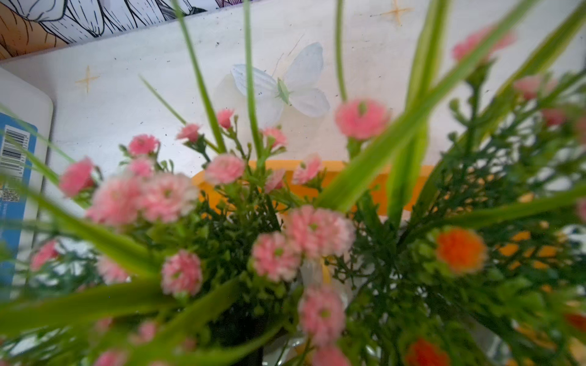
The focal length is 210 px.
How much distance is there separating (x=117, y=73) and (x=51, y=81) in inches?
3.84

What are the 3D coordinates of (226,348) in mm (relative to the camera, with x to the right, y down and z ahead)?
(-20, 48, 67)

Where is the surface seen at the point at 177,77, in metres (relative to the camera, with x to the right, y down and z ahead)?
(-0.138, -0.134, 0.258)

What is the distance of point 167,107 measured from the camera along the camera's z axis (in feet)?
0.808

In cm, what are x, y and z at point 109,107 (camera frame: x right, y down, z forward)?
(-22.9, -10.0, 26.3)

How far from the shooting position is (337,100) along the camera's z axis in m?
0.223

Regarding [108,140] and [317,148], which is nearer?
[317,148]

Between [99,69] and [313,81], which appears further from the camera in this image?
[99,69]

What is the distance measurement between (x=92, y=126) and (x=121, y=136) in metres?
0.047

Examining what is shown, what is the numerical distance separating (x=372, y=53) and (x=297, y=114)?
0.342ft

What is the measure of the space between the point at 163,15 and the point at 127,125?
158 millimetres

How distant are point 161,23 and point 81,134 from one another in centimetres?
17.2

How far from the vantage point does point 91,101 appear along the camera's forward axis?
26.8cm

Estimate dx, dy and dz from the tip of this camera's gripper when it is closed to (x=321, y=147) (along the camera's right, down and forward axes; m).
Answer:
(0.035, -0.093, 0.121)

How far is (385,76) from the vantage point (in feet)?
0.724

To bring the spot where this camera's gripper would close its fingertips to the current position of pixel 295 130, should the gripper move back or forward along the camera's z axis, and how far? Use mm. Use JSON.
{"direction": "forward", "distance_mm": 128}

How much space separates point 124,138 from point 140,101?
4.8 centimetres

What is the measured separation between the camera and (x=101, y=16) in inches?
10.98

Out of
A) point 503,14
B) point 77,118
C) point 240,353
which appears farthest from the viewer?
point 77,118

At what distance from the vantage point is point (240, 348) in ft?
0.217

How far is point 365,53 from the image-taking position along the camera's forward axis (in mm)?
228

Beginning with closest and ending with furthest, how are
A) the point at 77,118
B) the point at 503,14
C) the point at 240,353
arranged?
the point at 240,353, the point at 503,14, the point at 77,118

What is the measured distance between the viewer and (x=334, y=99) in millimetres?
224

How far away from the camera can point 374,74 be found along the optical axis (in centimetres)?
22.3

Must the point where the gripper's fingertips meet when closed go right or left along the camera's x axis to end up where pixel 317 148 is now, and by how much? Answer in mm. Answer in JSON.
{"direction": "right", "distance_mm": 31}

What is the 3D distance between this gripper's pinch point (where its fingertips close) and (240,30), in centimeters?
29.4

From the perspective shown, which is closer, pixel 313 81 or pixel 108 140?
pixel 313 81
